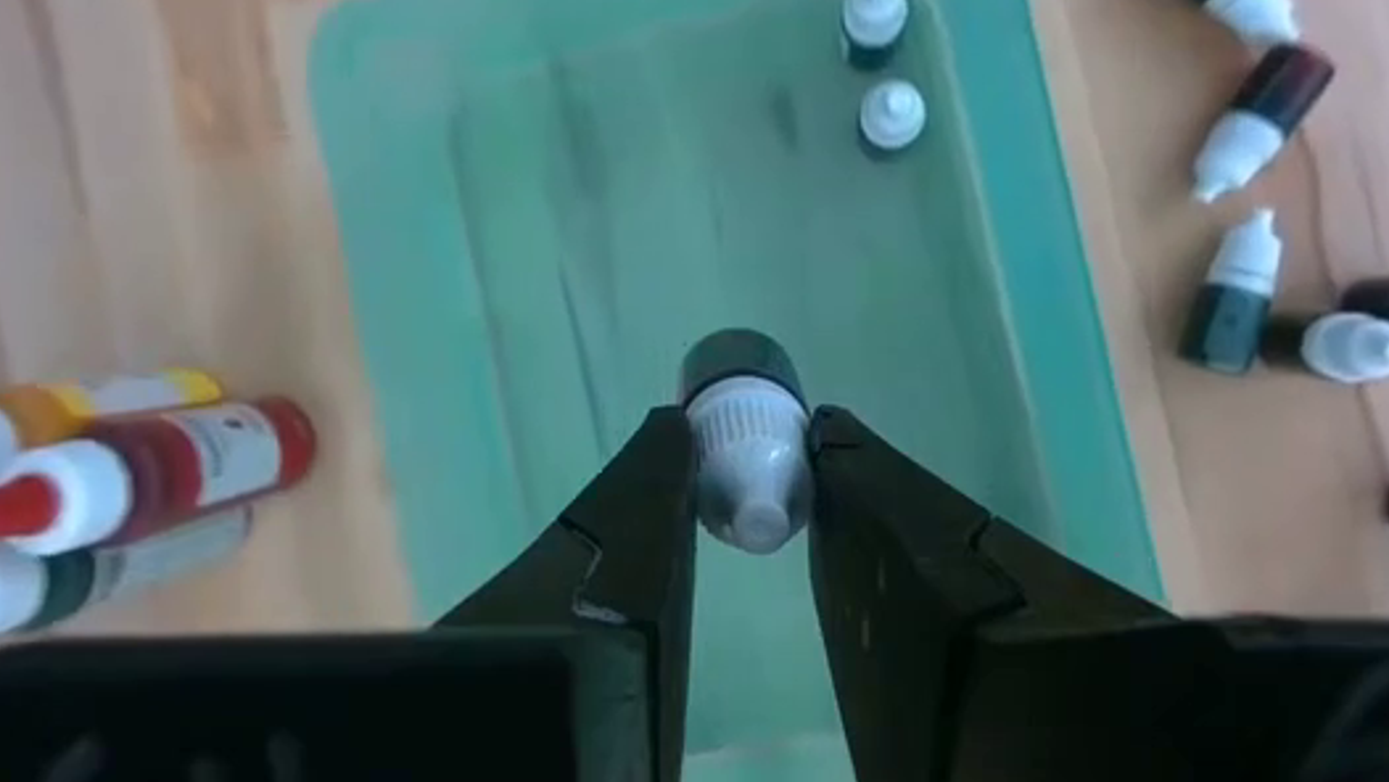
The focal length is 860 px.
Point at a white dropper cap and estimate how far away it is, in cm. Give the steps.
Position in the image: (1358, 350)
Edges: (1357, 315), (1357, 381)
Size in the image = 381 − 315 = 66 px
True size ≈ 1.7 cm
Depth = focal length × true size ÷ size in the image = 860 × 1.7 ÷ 66 = 22.2 cm
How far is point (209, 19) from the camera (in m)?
0.314
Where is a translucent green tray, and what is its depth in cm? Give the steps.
Position in the image: (613, 196)
Edges: (367, 367), (1070, 207)
Size in the image = √((1070 − 367)² + (367 − 207)²) = 721 px
True size ≈ 23.9 cm
Depth = focal length × true size ÷ size in the image = 860 × 23.9 ÷ 721 = 28.5 cm
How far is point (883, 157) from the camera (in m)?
0.274
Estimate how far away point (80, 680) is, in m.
0.034
